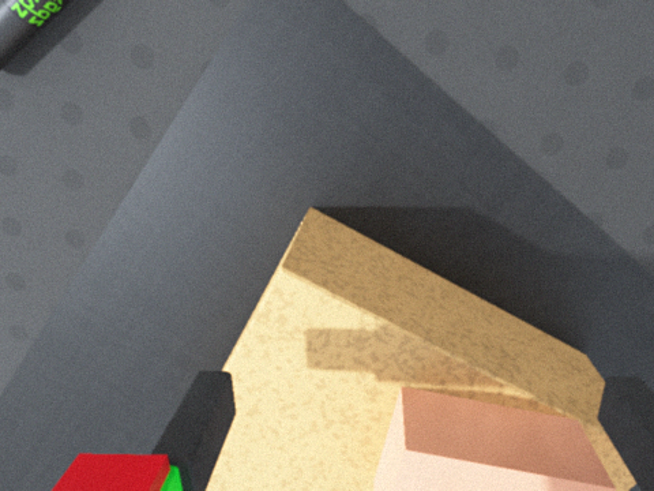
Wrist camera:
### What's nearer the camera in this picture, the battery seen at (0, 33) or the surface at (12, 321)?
battery seen at (0, 33)

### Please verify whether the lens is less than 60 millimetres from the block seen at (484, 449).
no

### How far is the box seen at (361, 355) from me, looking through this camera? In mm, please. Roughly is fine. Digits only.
131

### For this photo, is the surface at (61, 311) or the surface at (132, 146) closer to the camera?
surface at (132, 146)

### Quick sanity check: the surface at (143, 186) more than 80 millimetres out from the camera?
yes

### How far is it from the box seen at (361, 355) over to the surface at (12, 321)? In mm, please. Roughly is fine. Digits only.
159

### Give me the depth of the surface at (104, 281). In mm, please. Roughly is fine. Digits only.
197

